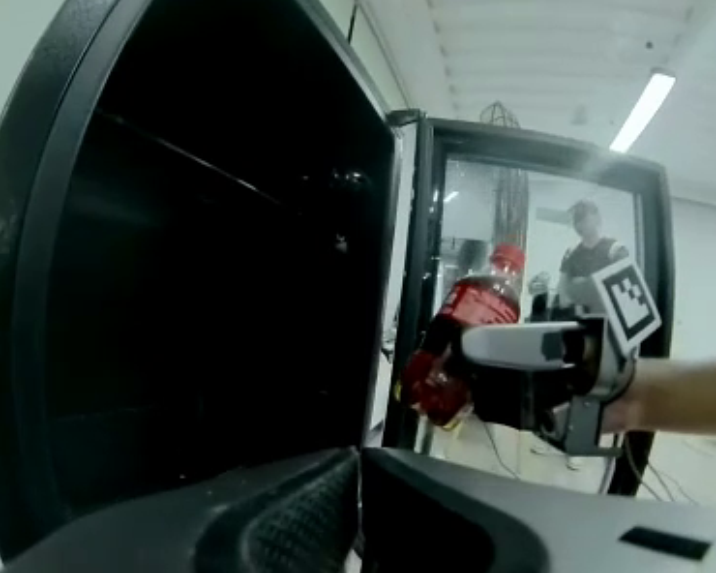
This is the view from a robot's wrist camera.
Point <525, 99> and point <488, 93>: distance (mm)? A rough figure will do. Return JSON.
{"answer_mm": 358}
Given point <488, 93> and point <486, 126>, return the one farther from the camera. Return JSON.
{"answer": "point <488, 93>"}
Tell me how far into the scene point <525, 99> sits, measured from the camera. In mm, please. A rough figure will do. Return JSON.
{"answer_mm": 2286}
